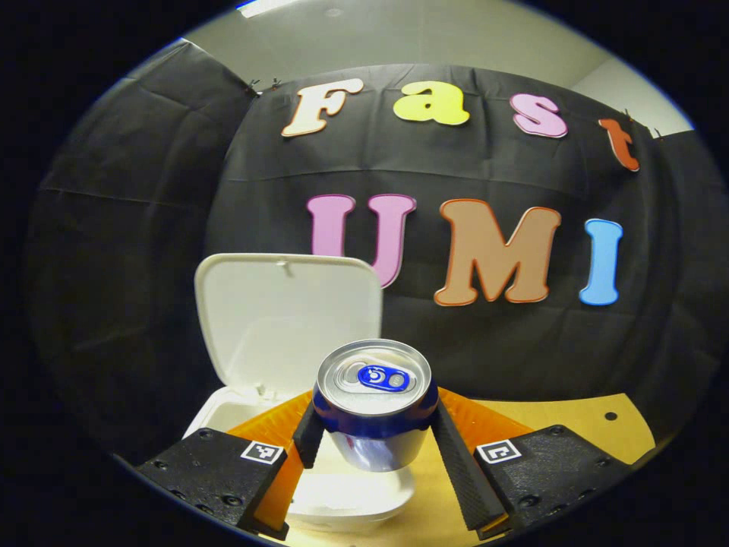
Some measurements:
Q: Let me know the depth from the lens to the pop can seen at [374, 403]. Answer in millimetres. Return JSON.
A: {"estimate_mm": 96}
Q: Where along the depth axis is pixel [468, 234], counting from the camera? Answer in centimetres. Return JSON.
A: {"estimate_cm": 56.0}
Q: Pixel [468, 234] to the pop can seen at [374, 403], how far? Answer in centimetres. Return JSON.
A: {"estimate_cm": 56.1}
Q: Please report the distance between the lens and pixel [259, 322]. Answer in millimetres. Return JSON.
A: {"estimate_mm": 234}
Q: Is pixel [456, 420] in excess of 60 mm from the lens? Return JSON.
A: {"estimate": true}
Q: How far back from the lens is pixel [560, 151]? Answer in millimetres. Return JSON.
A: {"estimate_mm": 441}
